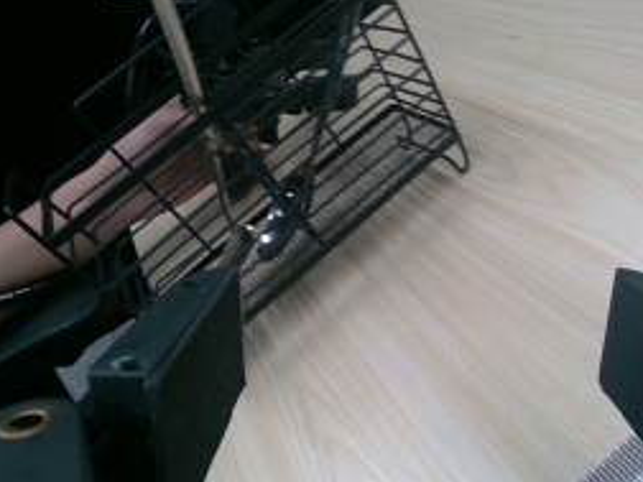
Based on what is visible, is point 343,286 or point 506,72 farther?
point 506,72

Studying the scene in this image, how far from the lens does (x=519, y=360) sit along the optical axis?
234 mm

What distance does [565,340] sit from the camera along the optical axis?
0.752 ft

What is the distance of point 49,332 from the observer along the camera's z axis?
1.334 feet

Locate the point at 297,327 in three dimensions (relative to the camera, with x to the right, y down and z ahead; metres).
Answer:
(-0.014, 0.051, 0.329)

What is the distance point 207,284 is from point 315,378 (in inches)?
8.30

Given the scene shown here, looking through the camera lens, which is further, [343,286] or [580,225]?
[343,286]

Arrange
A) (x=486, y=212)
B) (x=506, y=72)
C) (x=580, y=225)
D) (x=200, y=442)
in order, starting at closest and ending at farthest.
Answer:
(x=200, y=442) → (x=580, y=225) → (x=486, y=212) → (x=506, y=72)

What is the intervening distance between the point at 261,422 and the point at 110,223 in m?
0.221

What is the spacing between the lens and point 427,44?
48.5 centimetres

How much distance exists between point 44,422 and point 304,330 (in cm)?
26.1

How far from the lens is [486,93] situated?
15.20 inches

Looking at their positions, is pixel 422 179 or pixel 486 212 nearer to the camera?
pixel 486 212

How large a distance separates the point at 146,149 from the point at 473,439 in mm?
299

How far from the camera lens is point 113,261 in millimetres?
436

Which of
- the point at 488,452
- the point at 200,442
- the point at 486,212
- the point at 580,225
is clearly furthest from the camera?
the point at 486,212

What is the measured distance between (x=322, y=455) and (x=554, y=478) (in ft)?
0.351

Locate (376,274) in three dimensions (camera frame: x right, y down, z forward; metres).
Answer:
(0.033, 0.020, 0.322)

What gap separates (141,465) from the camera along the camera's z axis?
6.8 centimetres

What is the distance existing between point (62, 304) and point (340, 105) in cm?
25.0

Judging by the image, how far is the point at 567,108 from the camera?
328mm

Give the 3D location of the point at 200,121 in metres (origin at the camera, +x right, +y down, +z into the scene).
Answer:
(-0.055, -0.055, 0.261)

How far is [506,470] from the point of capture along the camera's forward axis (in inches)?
8.14
